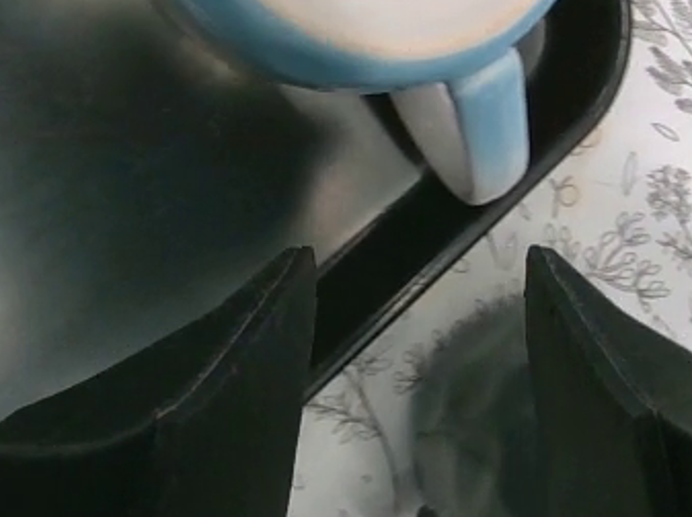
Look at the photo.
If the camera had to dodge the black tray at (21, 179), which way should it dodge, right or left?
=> Right.
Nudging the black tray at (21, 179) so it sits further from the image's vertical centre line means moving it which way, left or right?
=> Left.
